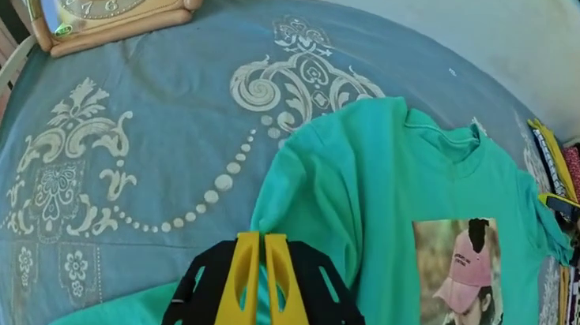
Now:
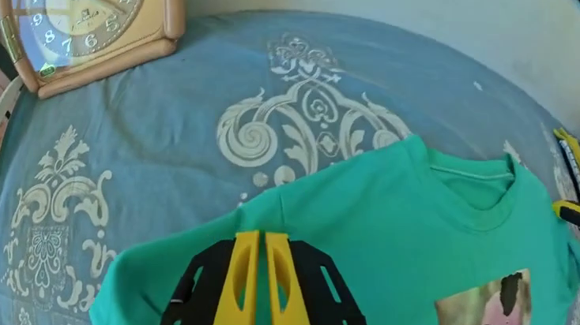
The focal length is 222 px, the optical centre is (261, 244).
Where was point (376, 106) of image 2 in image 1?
[360, 76]
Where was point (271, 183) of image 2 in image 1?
[275, 123]
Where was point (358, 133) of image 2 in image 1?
[344, 94]
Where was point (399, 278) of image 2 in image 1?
[380, 200]
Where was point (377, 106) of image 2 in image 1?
[360, 76]
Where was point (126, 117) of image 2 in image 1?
[146, 70]
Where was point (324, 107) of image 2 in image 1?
[317, 73]
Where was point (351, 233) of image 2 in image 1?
[340, 162]
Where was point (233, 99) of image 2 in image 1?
[243, 61]
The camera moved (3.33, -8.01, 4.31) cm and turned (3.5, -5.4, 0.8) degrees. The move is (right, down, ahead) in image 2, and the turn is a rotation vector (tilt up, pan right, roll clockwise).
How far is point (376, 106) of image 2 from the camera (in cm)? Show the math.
Match in image 1: (360, 76)
Lens distortion: too large to triangulate
Depth: about 25.6 cm
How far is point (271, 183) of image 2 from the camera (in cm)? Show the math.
Match in image 1: (275, 123)
Lens distortion: too large to triangulate
Depth: about 24.0 cm
